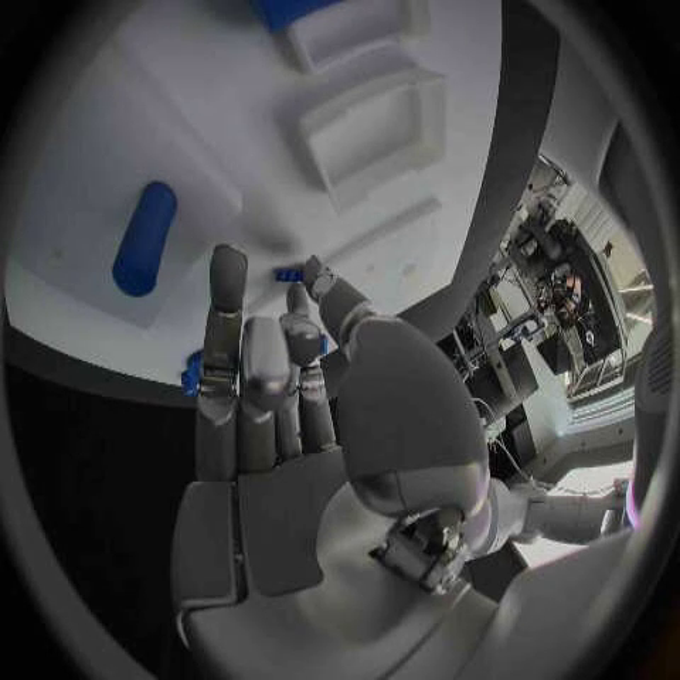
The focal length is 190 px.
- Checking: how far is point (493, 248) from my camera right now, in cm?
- 22.2 cm.
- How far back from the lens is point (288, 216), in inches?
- 4.2 in.
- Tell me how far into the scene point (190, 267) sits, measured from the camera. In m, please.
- 0.091 m.
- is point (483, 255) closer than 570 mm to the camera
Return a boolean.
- True
